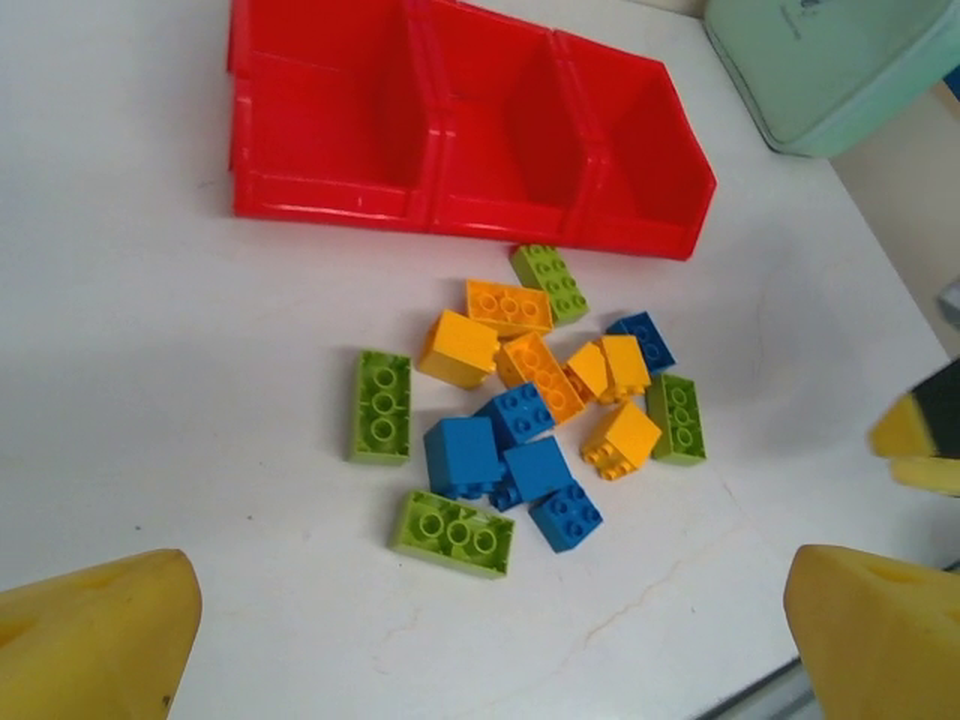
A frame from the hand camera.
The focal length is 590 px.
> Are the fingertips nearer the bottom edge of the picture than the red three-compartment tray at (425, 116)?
Yes.
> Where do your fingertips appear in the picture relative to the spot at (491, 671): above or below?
Above.
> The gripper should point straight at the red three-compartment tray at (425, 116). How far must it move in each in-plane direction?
Left 3.9 centimeters; up 4.9 centimeters.
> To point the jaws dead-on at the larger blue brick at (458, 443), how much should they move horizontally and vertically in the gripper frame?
Left 1.6 centimeters; down 11.4 centimeters.
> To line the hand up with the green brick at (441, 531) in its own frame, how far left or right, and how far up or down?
Left 2.4 centimeters; down 15.1 centimeters.
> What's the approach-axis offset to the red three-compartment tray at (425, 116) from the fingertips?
Around 33.4 centimeters.
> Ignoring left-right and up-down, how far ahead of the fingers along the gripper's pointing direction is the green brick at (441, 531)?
Around 17.8 centimeters.
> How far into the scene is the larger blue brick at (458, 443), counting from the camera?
Around 33.1 centimeters.
